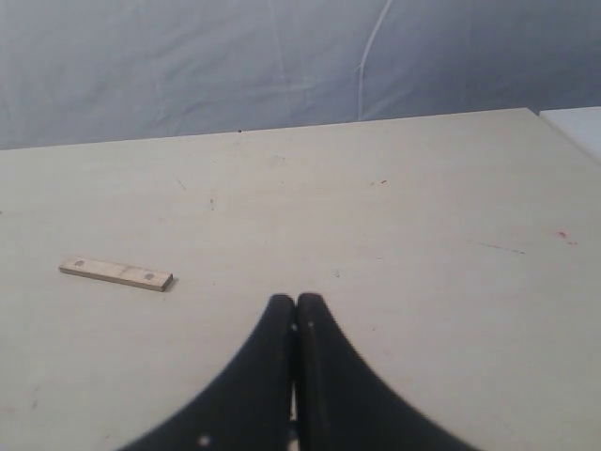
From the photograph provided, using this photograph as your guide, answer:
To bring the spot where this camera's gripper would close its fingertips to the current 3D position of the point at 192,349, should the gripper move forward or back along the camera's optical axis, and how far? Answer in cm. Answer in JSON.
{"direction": "forward", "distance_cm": 23.3}

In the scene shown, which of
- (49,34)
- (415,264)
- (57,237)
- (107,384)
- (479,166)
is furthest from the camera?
(49,34)

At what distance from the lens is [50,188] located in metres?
0.57

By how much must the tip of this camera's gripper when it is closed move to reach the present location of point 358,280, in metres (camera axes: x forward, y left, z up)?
(0.286, -0.052, -0.033)

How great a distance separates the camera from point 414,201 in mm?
505

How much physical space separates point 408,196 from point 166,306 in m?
0.28

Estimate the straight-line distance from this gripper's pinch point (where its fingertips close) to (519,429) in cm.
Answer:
24.2

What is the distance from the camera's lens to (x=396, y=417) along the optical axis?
6.6cm

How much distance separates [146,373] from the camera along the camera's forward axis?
337 millimetres

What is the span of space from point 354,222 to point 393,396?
1.337 feet

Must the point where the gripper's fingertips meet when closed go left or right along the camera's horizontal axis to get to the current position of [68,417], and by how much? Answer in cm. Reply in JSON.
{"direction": "left", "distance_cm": 15.4}

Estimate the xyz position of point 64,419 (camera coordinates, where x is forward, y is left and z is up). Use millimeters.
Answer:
(310, 156, -141)

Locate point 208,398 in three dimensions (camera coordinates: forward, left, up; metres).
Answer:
(0.072, 0.014, -0.029)

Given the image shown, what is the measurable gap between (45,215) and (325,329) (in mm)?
510

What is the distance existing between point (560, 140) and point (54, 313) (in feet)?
2.00

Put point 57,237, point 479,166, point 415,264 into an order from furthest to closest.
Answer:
point 479,166, point 57,237, point 415,264

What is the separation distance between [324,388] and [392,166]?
0.52 metres

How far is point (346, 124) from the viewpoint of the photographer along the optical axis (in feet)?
2.25

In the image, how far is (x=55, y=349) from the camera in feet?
1.18

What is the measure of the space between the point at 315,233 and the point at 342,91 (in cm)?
40.2

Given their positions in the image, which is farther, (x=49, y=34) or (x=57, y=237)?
(x=49, y=34)

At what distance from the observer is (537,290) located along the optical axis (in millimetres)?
386

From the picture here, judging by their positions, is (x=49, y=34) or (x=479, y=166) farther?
(x=49, y=34)

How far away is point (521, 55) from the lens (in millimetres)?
784

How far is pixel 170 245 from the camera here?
18.14 inches

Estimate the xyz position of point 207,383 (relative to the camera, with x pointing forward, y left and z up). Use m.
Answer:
(0.327, 0.065, -0.124)

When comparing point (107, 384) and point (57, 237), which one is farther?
point (57, 237)
